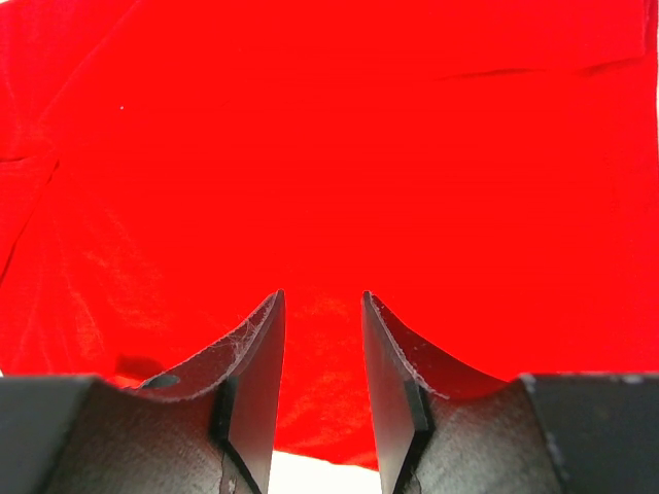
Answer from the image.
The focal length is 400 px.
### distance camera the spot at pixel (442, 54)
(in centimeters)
Approximately 19.1 centimeters.

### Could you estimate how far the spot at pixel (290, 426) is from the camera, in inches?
Approximately 11.4 inches.

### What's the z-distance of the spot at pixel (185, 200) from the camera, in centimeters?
Approximately 27.9 centimeters.

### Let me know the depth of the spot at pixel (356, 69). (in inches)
Approximately 8.3 inches.

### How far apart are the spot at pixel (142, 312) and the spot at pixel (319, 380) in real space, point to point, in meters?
Approximately 0.159 meters.

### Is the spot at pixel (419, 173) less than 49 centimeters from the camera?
Yes.

